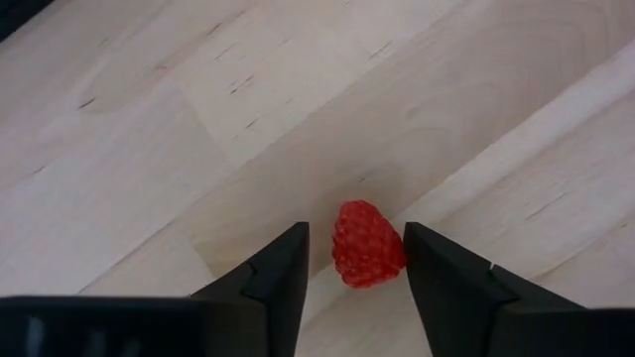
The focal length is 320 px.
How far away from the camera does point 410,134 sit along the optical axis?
10.6cm

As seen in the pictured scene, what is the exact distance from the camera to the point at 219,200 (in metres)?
0.108

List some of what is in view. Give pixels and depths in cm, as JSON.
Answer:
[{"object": "red raspberry", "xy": [367, 244], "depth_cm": 9.6}]

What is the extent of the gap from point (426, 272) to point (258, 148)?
0.065 meters

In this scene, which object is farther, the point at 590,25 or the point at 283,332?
the point at 590,25

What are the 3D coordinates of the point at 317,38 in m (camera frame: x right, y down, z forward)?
(-0.001, -0.049, 0.109)

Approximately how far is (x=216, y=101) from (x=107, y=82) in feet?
0.130

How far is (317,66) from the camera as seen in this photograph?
0.355 ft

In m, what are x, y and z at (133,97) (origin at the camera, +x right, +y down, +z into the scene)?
(-0.065, -0.029, 0.110)

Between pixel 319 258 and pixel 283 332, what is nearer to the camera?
pixel 283 332

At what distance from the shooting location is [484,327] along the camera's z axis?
0.054 metres

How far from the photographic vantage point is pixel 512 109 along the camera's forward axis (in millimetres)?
105

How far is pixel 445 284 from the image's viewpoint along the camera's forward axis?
0.229ft

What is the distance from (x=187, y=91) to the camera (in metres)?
0.110

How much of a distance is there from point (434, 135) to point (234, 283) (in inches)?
3.04

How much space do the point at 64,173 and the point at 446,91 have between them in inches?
5.26

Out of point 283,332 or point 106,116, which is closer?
point 283,332

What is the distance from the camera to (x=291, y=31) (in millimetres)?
109
